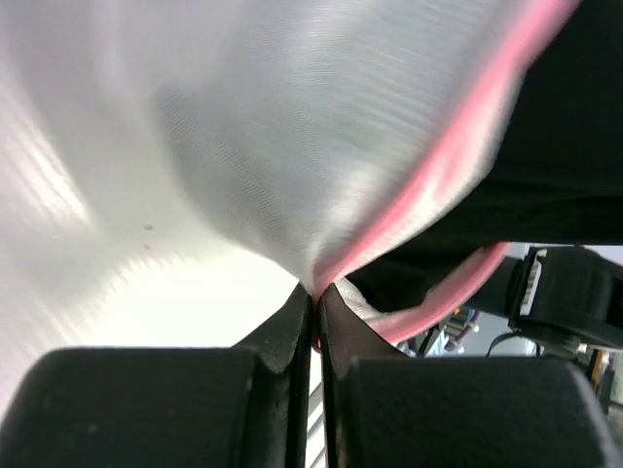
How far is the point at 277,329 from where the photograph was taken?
9.2 cm

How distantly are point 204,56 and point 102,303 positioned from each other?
10.8cm

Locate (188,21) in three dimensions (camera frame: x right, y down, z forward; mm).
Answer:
(-51, -85, 151)

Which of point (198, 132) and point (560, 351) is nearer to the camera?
point (198, 132)

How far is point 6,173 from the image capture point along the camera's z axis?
12.7cm

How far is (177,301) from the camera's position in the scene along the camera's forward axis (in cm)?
18.2

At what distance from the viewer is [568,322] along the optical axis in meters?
0.31

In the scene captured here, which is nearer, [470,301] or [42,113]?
[42,113]

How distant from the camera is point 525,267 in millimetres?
351

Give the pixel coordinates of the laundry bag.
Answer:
(292, 127)

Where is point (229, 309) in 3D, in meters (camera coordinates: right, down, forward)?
(-0.047, 0.040, 0.206)

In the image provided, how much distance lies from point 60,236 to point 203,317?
0.08 metres

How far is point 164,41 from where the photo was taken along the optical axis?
15.1 cm

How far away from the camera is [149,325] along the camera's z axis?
0.569 ft

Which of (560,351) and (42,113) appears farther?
(560,351)

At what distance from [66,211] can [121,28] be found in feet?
0.24

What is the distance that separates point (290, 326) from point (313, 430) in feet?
0.73

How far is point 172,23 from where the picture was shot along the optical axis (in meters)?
0.15
